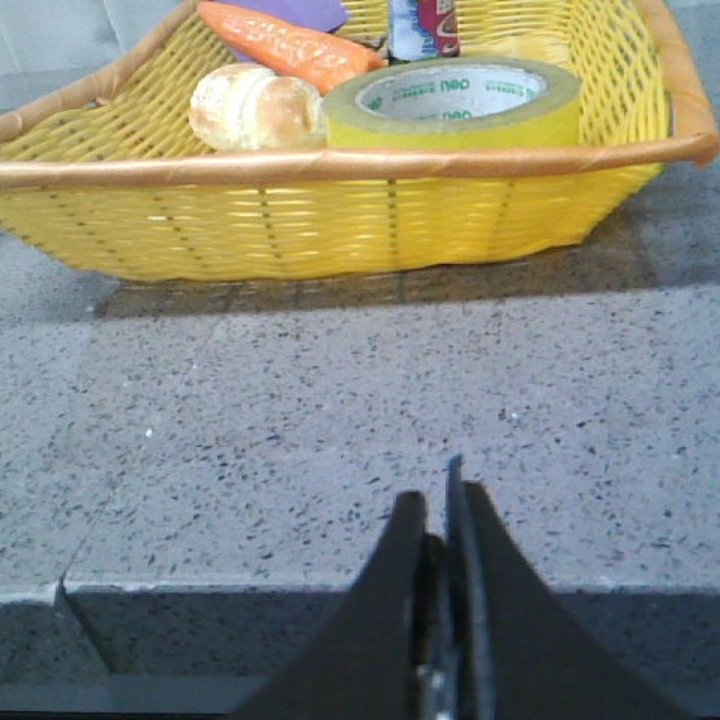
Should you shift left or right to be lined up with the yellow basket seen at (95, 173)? left
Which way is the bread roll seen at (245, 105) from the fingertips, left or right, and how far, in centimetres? 10.0cm left
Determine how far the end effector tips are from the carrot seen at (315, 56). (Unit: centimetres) 37.3cm
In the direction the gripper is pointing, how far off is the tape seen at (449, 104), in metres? 0.283m
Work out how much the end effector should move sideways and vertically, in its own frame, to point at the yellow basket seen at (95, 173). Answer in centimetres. 12.3cm left, 3.4cm up
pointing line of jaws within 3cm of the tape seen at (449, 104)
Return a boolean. false
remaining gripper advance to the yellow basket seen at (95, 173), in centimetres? 17.1cm
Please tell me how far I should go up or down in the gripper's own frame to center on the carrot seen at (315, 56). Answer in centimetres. 7.5cm up
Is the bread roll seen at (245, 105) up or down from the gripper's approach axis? up
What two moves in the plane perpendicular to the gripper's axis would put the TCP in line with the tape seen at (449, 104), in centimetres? 0.5cm right, 5.3cm up
